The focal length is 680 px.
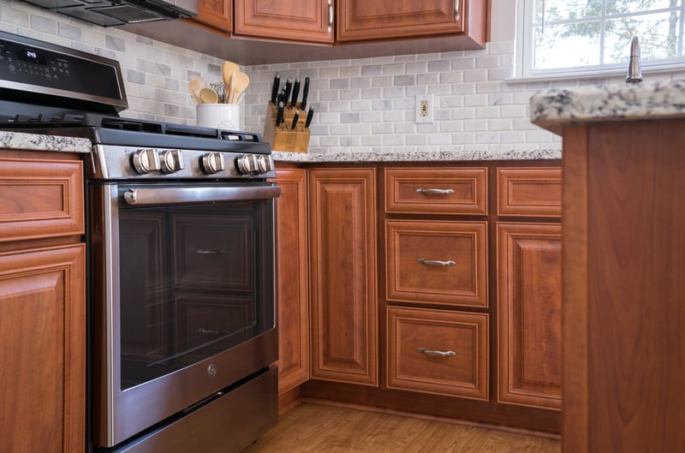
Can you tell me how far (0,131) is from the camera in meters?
1.21

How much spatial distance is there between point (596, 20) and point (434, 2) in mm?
686

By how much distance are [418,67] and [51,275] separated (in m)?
1.94

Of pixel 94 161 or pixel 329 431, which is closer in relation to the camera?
pixel 94 161

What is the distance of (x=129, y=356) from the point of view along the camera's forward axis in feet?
5.03

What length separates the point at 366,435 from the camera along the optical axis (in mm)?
2264

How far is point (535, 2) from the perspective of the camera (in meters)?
2.82

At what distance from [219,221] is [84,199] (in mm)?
479

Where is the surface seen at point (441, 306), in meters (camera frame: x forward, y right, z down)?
(2.30, 0.33, 0.27)

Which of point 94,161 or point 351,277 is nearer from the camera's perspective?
point 94,161

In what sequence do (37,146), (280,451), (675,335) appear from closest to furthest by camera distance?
(675,335) < (37,146) < (280,451)

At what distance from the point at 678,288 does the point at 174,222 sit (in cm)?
125

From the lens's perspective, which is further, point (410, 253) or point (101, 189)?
point (410, 253)

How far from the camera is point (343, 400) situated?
2.53 meters

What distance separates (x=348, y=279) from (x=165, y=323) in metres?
0.88

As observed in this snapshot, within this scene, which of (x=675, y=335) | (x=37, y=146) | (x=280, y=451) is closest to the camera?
(x=675, y=335)

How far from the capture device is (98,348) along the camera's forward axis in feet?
4.79

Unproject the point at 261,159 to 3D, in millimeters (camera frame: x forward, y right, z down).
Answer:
(2031, -240, -198)

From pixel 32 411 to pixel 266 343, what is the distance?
872mm

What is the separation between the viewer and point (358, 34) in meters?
2.68

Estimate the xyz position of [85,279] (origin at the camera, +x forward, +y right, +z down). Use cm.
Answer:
(143, -54, 11)

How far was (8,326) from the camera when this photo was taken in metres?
1.25

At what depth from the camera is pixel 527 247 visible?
2168mm
